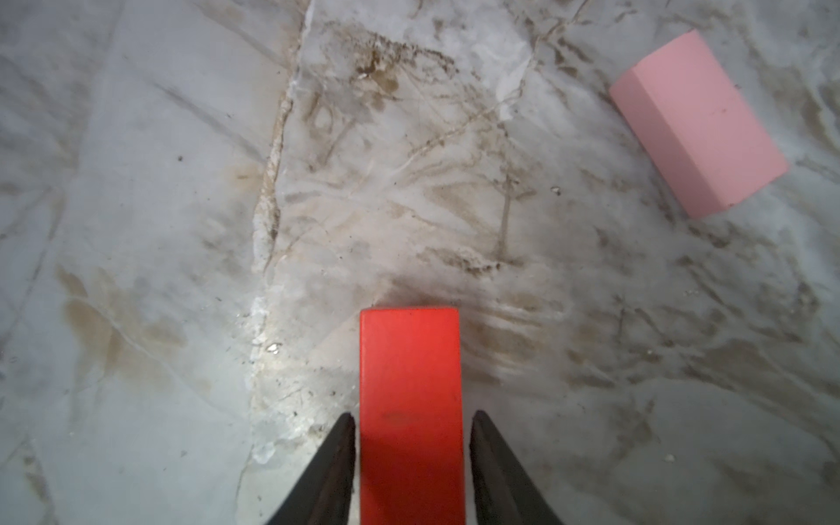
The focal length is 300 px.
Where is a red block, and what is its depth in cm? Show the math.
Location: (409, 341)
Edges: (359, 417), (461, 416)
Span in the image = sqrt((461 - 359)^2 + (417 - 416)^2) = 102 px
Actual span ≈ 2.9 cm
Distance from the camera = focal length * actual span / span in the image = 300 * 2.9 / 102 = 8.5 cm
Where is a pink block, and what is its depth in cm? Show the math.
Location: (715, 155)
Edges: (649, 55), (744, 198)
Span in the image = sqrt((744 - 649)^2 + (198 - 55)^2) = 172 px
Actual span ≈ 5.9 cm
Distance from the camera = focal length * actual span / span in the image = 300 * 5.9 / 172 = 10.3 cm
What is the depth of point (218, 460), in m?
0.111
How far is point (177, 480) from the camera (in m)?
0.110
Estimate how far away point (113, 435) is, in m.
0.111
